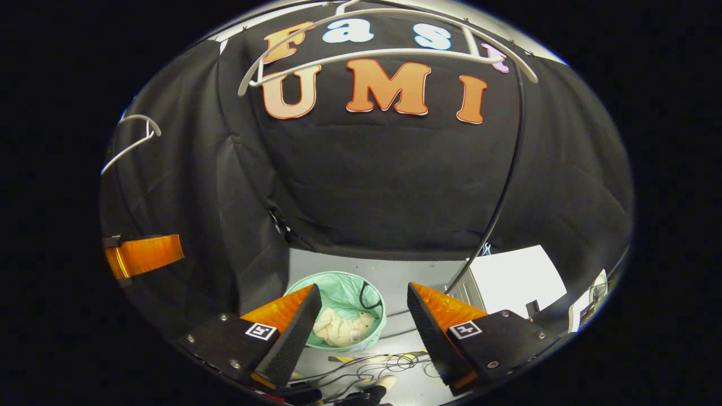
distance from the spot at 325,190 to the spot at 371,91?
(A) 185.9 cm
(B) 62.0 cm
(C) 107.4 cm
(D) 321.9 cm
=> B
Give the depth of the garment at 340,329 relative to the camera.
(A) 39.5 cm
(B) 22.6 cm
(C) 68.9 cm
=> C
Which sits in front relative to the camera, the spot at 469,185 or the spot at 371,91?
(A) the spot at 469,185
(B) the spot at 371,91
=> B
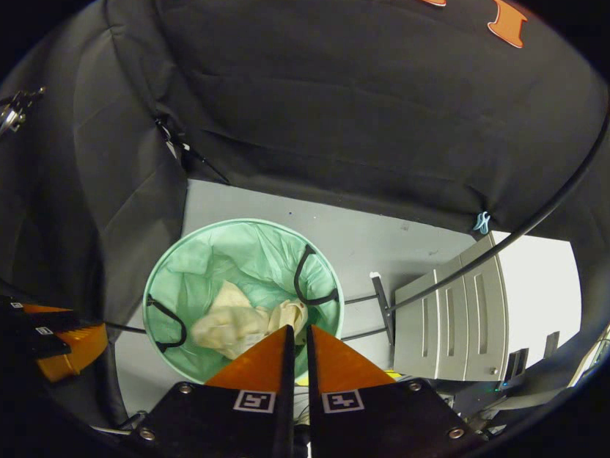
distance from the spot at 344,211 to the hamper at 193,263?
(A) 69.5 cm
(B) 410.0 cm
(C) 226.9 cm
(D) 125.5 cm
=> A
Give the depth of the hamper at 193,263 relative to the camera.
(A) 23.1 cm
(B) 49.1 cm
=> B
Which sits in front relative to the camera, the spot at 443,80 or the spot at 213,200?
(A) the spot at 443,80
(B) the spot at 213,200
=> A
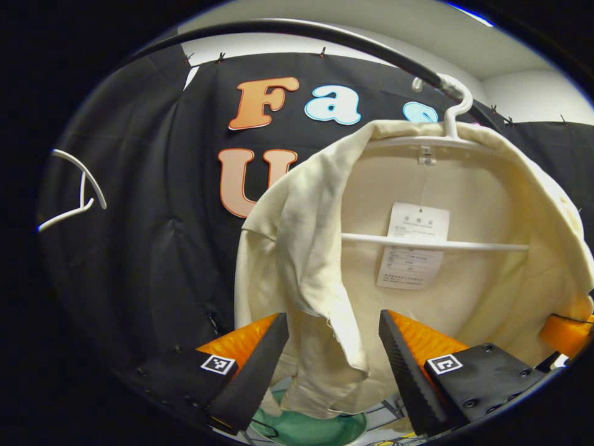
distance from the spot at 400,227 to the cream shirt at 434,291?
(A) 8.0 cm
(B) 3.8 cm
=> A
Give the depth of the spot at 208,240 relative to the camera.
(A) 341.3 cm
(B) 215.8 cm
(C) 136.5 cm
(D) 86.3 cm
=> D
Which sits in front relative to the camera, the cream shirt at 434,291 or the spot at 206,98?
(A) the spot at 206,98
(B) the cream shirt at 434,291
=> B
